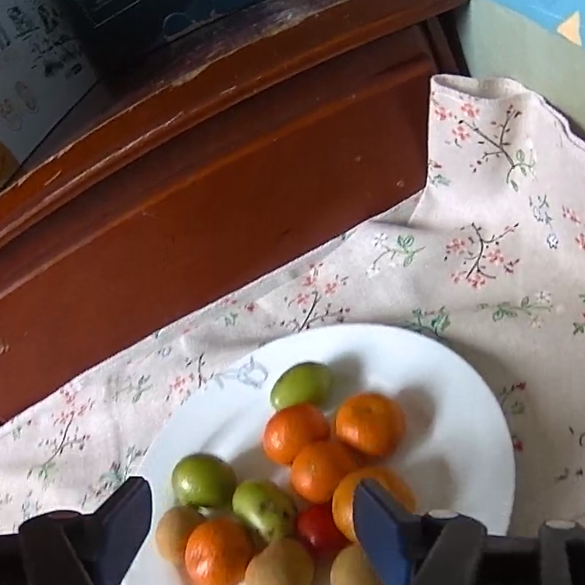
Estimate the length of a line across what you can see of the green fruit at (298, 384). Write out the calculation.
Physical size ≈ 3.1 cm
Endpoints: (272, 387), (332, 382)
Apparent size = √((332 - 272)² + (387 - 382)²) = 60 px
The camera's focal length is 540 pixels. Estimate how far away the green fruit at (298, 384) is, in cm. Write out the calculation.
Depth = focal length × physical size / apparent size = 540 × 3.1 / 60 = 27.9 cm
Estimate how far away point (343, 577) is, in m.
0.199
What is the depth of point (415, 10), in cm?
25.8
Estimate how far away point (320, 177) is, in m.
0.339
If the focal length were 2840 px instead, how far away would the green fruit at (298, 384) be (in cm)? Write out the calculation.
Depth = focal length × physical size / apparent size = 2840 × 3.1 / 60 = 146.7 cm
